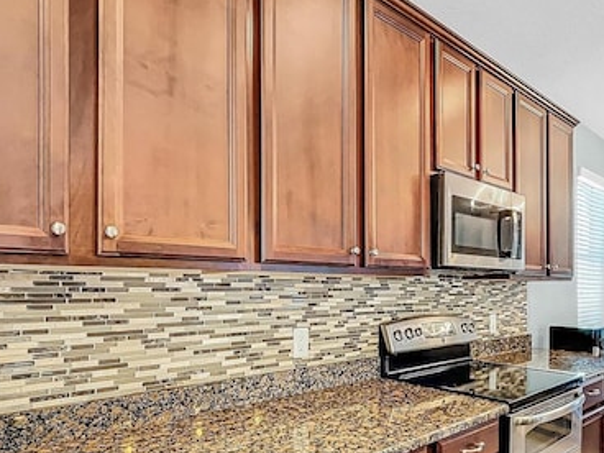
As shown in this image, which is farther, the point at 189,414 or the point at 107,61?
the point at 189,414

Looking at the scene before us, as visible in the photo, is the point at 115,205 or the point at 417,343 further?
the point at 417,343

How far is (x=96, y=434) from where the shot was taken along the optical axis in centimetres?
131

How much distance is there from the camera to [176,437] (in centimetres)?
130

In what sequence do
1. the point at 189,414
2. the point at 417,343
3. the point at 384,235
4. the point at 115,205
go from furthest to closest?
the point at 417,343
the point at 384,235
the point at 189,414
the point at 115,205

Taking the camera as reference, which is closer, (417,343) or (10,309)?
(10,309)

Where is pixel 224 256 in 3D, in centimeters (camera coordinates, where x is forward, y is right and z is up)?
(131, -21, -9)

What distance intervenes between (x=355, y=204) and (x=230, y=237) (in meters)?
0.53

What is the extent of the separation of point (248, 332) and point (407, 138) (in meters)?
0.98

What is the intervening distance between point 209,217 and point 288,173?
0.32 metres

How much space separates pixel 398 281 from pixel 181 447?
1391mm

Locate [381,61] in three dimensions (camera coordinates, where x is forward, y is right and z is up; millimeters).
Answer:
(1865, 301, 604)

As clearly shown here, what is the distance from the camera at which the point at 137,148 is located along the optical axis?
119 centimetres

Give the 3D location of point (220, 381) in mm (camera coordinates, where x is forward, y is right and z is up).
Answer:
(1605, -280, -541)

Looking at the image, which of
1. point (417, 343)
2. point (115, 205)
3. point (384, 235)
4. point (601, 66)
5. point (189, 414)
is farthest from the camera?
point (601, 66)

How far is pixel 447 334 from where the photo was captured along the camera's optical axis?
2.36m

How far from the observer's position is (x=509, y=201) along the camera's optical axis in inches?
91.9

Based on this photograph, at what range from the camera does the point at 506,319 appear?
303 cm

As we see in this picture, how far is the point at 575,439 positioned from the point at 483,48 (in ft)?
6.32

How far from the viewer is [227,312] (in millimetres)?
1666

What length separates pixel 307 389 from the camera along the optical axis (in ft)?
6.01

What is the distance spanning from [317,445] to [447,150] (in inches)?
55.4

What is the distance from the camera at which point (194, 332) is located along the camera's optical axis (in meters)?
1.57
